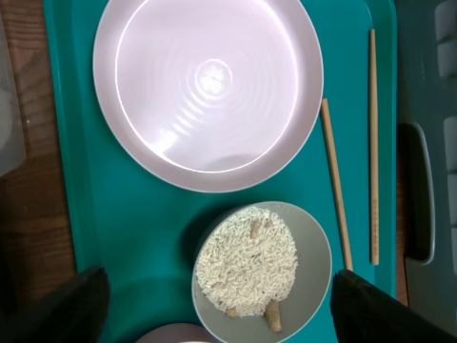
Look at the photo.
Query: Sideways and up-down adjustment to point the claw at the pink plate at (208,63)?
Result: 1.0 centimetres left, then 4.1 centimetres up.
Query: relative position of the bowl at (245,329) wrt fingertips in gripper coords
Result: 2.0 centimetres right, then 16.1 centimetres down, then 10.5 centimetres forward.
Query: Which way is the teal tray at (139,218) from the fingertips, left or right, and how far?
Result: 6.8 centimetres left.
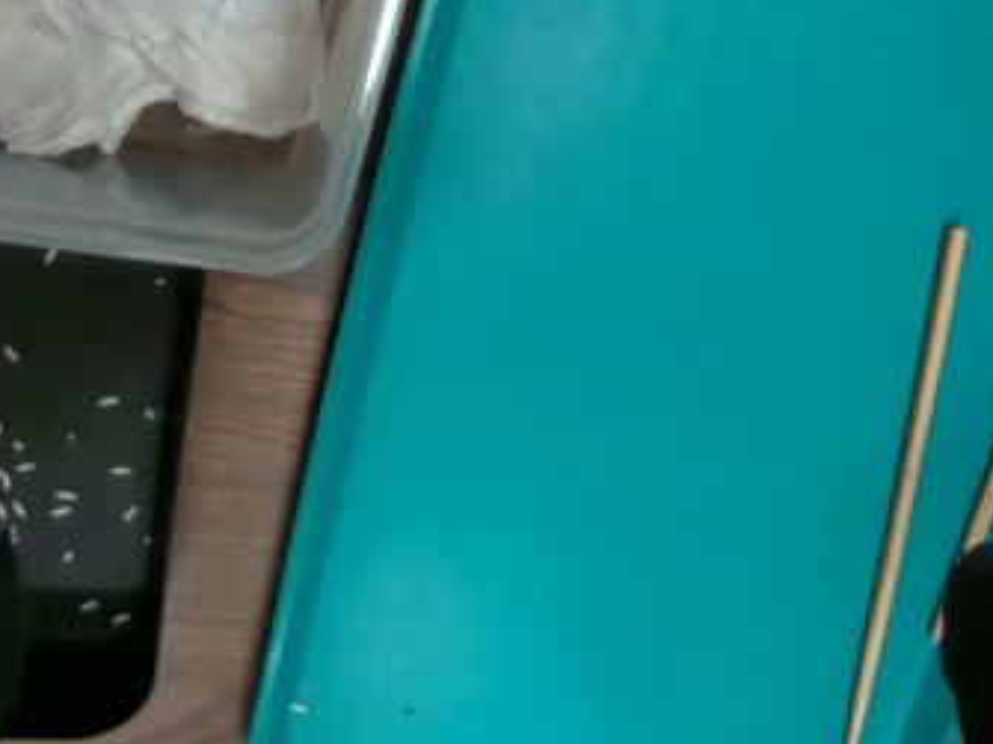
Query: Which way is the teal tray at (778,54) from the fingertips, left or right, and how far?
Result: 10.5 centimetres right.
